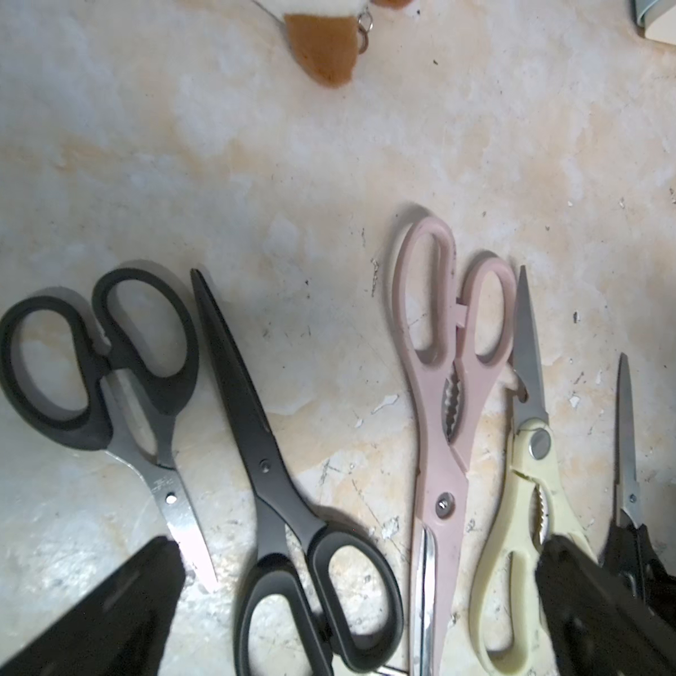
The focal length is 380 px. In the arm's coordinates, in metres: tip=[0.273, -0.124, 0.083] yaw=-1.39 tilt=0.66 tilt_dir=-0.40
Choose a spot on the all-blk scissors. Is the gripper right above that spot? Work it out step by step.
All-blk scissors: pixel (265, 467)
Going straight down, the gripper lands at: (304, 477)
Gap right in the picture: about -0.017 m
Gap up in the picture: about 0.007 m
Picture right, in the arm's axes = (cos(yaw), sin(yaw)) = (cos(-1.39), sin(-1.39)) = (0.180, -0.984)
Picture up, in the arm's axes = (-sin(yaw), cos(yaw)) = (0.984, 0.180)
Move = gap right * picture right + gap up * picture up = -0.017 * (0.180, -0.984) + 0.007 * (0.984, 0.180) = (0.004, 0.018) m
New position = tip + move = (0.273, -0.124) + (0.004, 0.018) = (0.277, -0.106) m
Length of the move = sqrt(0.004^2 + 0.018^2) = 0.018 m
Lined up (within 0.02 m)? 0.018 < 0.02, so yes
